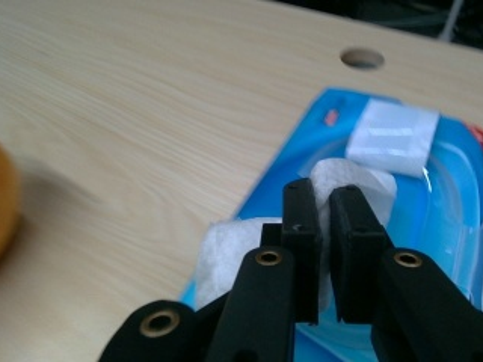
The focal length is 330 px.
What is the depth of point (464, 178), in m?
0.158
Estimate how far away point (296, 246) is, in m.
0.074
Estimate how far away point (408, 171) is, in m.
0.161
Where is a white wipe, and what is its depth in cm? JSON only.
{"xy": [391, 134], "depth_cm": 16.7}
